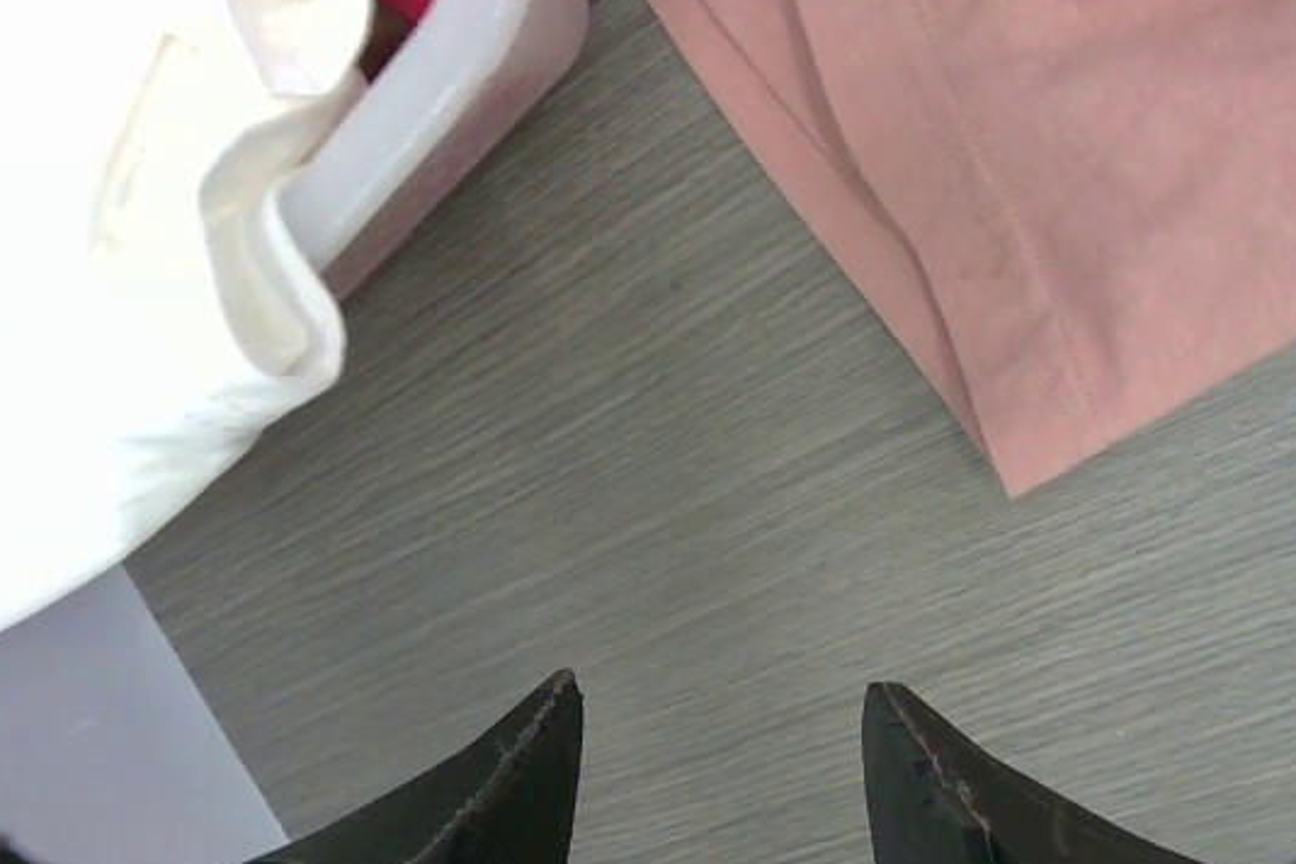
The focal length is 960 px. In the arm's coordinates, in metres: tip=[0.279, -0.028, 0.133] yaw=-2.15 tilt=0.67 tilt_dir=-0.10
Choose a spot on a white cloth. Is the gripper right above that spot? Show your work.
White cloth: pixel (151, 321)
Where the gripper would land: (883, 522)
Error right in the picture ≈ -0.095 m
Error up in the picture ≈ 0.055 m
Picture right, in the arm's axes = (cos(yaw), sin(yaw)) = (cos(-2.15), sin(-2.15)) = (-0.547, -0.837)
Picture up, in the arm's axes = (-sin(yaw), cos(yaw)) = (0.837, -0.547)
Move = error right × picture right + error up × picture up = -0.095 × (-0.547, -0.837) + 0.055 × (0.837, -0.547) = (0.098, 0.049) m
Target = tip + move = (0.279, -0.028) + (0.098, 0.049) = (0.377, 0.021) m
Distance to move = √(0.098² + 0.049²) = 0.110 m
Lined up (within 0.02 m)? 0.110 ≥ 0.02, so no
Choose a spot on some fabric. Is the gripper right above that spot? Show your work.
Fabric: pixel (1095, 195)
Where the gripper would land: (883, 522)
Error right in the picture ≈ 0.046 m
Error up in the picture ≈ 0.081 m
Picture right, in the arm's axes = (cos(yaw), sin(yaw)) = (cos(-2.15), sin(-2.15)) = (-0.547, -0.837)
Picture up, in the arm's axes = (-sin(yaw), cos(yaw)) = (0.837, -0.547)
Move = error right × picture right + error up × picture up = 0.046 × (-0.547, -0.837) + 0.081 × (0.837, -0.547) = (0.043, -0.083) m
Target = tip + move = (0.279, -0.028) + (0.043, -0.083) = (0.322, -0.111) m
Distance to move = √(0.043² + (-0.083)²) = 0.093 m
Lined up (within 0.02 m)? 0.093 ≥ 0.02, so no
